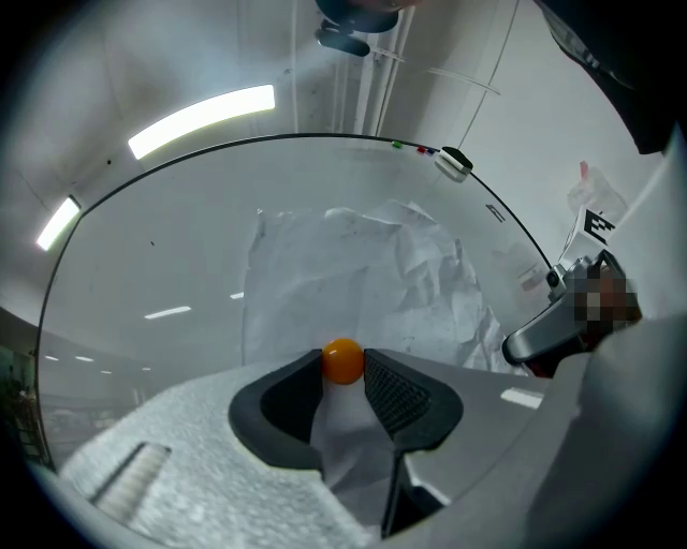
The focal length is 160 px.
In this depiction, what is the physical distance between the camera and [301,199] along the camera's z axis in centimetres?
20.0

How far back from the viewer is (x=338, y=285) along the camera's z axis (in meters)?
0.138

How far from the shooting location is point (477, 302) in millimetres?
127

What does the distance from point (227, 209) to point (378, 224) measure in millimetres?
191

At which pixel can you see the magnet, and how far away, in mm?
(341, 360), 99 mm

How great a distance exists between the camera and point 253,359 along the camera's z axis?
0.099 m

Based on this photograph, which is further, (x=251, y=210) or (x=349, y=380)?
(x=251, y=210)

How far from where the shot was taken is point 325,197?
20.9cm

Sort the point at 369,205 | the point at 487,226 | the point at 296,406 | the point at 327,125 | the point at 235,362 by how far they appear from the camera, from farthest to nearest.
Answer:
the point at 327,125, the point at 487,226, the point at 369,205, the point at 235,362, the point at 296,406

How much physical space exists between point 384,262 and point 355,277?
3.4cm

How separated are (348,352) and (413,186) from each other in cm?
31.3

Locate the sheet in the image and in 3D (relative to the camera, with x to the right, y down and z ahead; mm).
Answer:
(353, 272), at (10, 0, 146)

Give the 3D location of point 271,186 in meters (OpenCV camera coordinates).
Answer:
(-0.106, -0.127, 0.210)

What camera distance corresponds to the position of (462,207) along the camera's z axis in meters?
0.275

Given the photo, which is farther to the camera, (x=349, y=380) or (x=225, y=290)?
(x=225, y=290)

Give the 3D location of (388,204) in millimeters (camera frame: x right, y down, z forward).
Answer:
(66, -101, 224)

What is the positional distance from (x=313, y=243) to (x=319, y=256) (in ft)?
0.056

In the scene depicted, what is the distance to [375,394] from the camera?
85 mm

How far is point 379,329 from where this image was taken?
123mm
